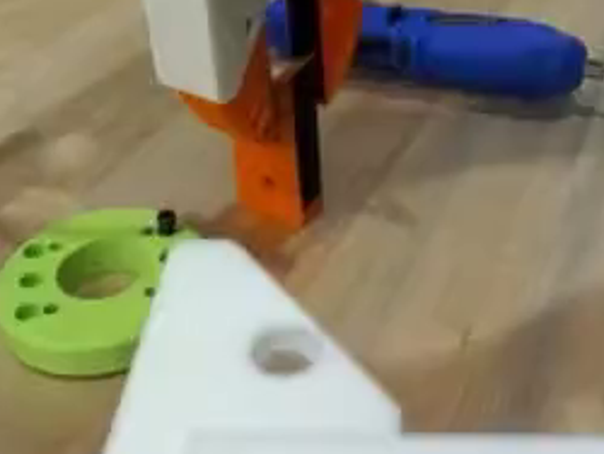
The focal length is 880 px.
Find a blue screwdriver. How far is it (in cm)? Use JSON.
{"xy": [479, 54], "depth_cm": 51.2}
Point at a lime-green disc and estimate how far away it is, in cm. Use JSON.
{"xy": [76, 283], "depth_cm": 38.9}
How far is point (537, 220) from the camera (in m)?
0.439
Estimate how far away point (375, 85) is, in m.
0.547
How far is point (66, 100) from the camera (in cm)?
53.1
